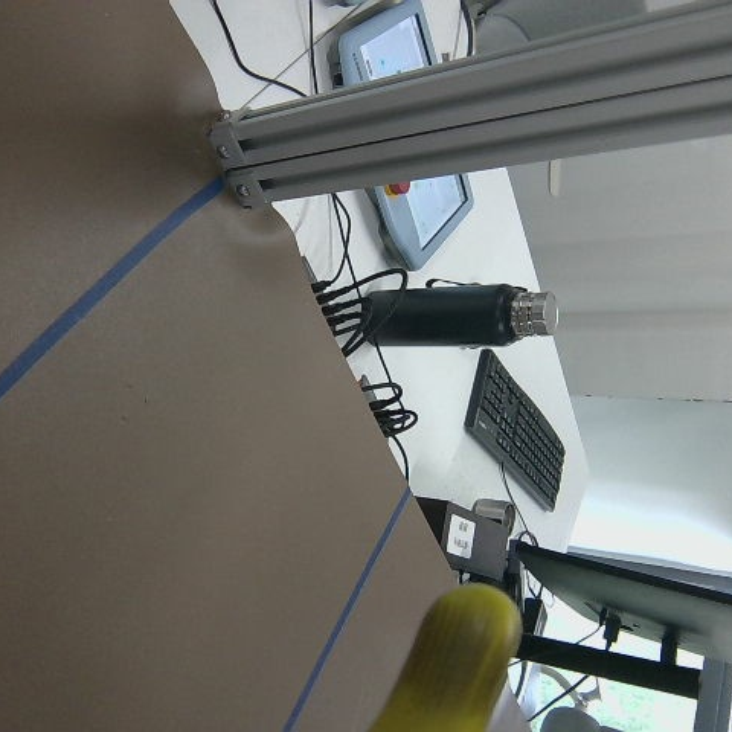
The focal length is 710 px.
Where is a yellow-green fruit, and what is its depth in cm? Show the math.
Position in the image: (447, 690)
Edges: (412, 650), (499, 691)
Size in the image = √((499 − 412)² + (691 − 650)²) = 96 px
Actual size ≈ 2.1 cm
Distance = focal length × actual size ÷ size in the image = 710 × 2.1 ÷ 96 = 15.5 cm
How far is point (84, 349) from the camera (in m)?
0.436
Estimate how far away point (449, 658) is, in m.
0.163
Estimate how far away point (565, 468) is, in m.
1.553
